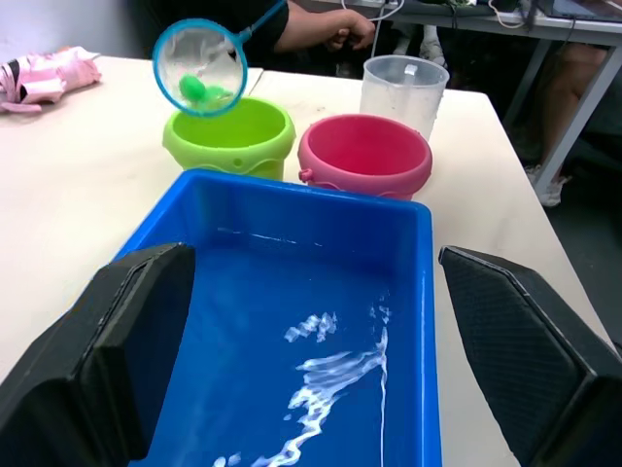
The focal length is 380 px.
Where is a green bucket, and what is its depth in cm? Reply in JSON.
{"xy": [221, 150], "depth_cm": 28.0}
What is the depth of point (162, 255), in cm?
7.8
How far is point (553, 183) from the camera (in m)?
1.363
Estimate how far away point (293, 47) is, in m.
0.965
